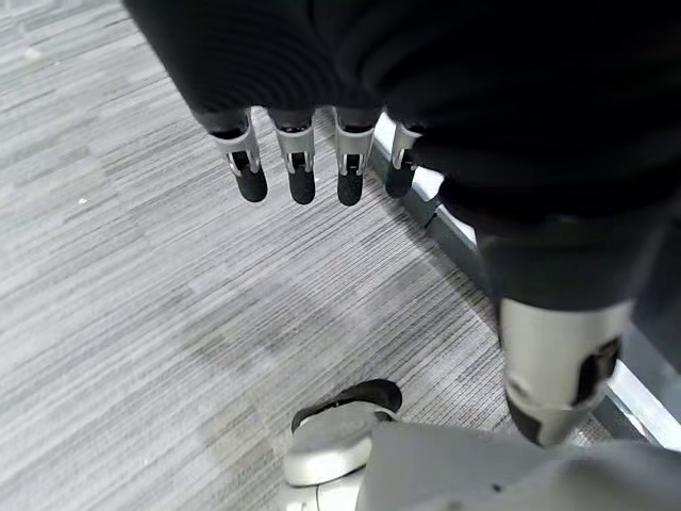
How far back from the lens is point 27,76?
79.0 centimetres, roughly.
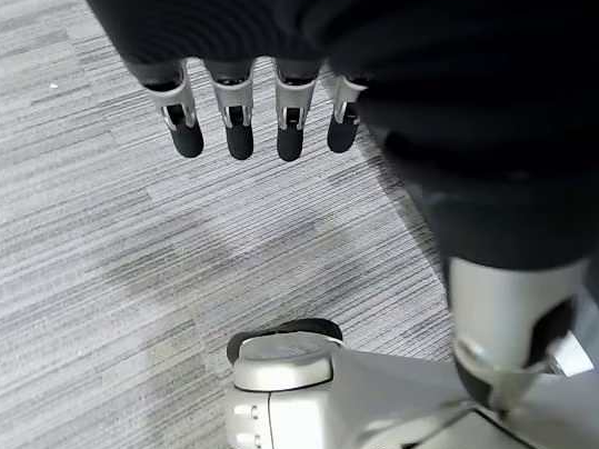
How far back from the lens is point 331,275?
63.1 centimetres, roughly.
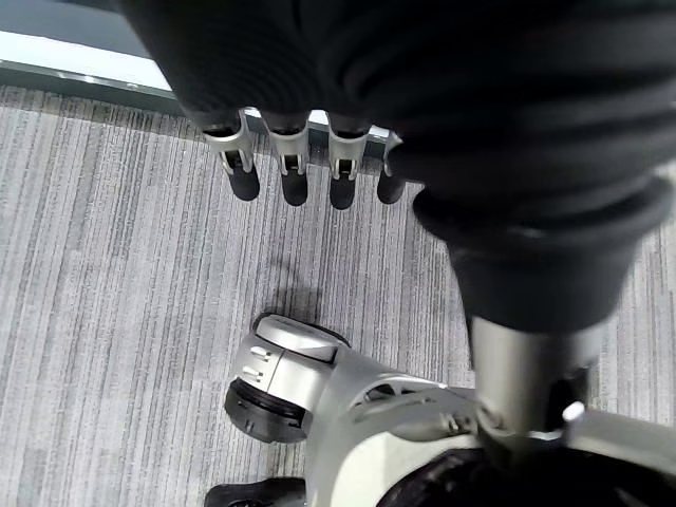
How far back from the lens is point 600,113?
6.3 centimetres, roughly.
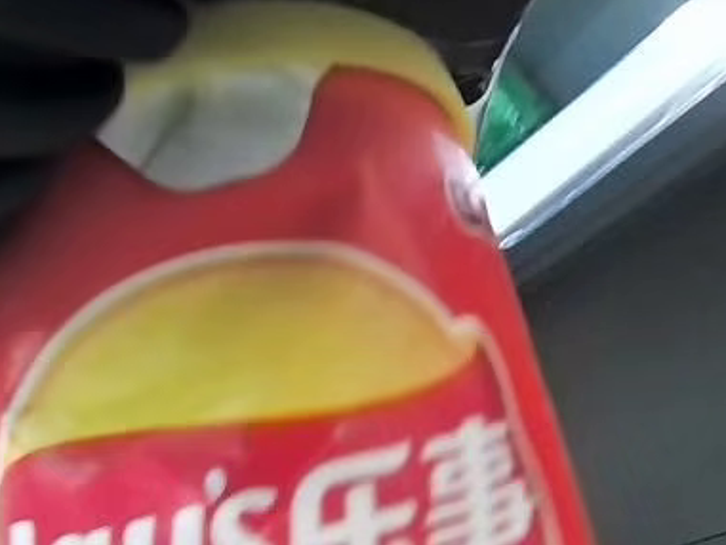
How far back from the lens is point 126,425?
6.0 centimetres, roughly.
